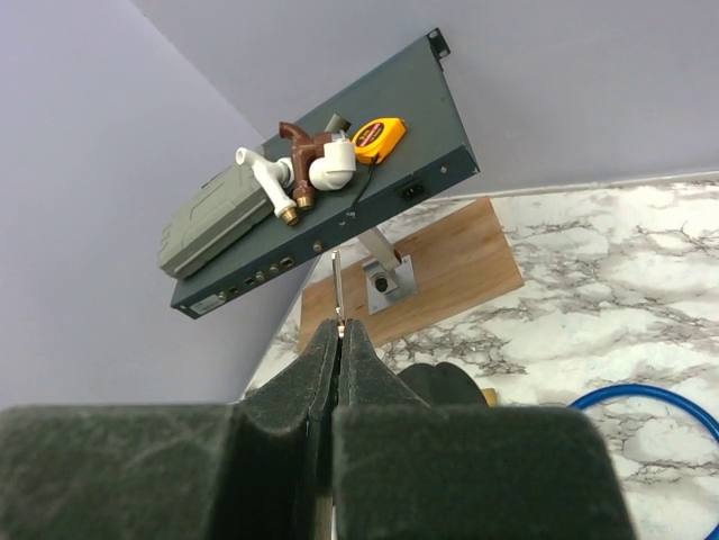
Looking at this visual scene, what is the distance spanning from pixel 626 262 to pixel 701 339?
0.140m

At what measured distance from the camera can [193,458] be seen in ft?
0.104

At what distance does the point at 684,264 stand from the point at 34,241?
94.0cm

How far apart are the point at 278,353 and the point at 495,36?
27.07 inches

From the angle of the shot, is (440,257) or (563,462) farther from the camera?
(440,257)

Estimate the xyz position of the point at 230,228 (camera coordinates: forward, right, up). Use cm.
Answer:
(57.3, -17.1, 5.6)

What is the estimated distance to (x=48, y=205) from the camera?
2.307 ft

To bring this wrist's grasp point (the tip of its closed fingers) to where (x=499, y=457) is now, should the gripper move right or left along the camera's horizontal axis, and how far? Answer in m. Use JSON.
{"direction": "right", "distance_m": 0.016}

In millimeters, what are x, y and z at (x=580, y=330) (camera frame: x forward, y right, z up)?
(582, 289, -77)

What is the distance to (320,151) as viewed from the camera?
51.4 centimetres

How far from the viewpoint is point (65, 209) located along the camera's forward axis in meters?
0.720

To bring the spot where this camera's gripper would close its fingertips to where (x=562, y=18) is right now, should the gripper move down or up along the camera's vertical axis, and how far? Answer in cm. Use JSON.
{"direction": "up", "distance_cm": 33.2}

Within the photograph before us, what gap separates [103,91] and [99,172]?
142 mm

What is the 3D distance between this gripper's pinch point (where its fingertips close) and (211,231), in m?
0.469

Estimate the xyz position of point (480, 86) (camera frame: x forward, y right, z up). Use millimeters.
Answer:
(667, 179, 283)

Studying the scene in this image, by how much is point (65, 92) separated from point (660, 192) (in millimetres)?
944

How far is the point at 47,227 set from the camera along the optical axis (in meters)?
0.702

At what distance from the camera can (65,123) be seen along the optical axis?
720 mm

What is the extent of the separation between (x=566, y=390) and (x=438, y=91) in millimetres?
397

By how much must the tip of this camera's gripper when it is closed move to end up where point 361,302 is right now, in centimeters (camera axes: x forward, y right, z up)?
(69.9, 0.3, -3.7)

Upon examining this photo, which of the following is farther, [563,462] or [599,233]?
[599,233]

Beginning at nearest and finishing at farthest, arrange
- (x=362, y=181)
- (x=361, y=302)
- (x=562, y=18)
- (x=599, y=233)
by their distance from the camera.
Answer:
(x=362, y=181)
(x=562, y=18)
(x=599, y=233)
(x=361, y=302)

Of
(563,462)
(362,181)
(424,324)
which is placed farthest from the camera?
(424,324)

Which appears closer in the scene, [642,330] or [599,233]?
[642,330]

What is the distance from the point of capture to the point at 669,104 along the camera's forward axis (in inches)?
22.50

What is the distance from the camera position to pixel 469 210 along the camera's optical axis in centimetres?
82.4

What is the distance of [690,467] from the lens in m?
0.435
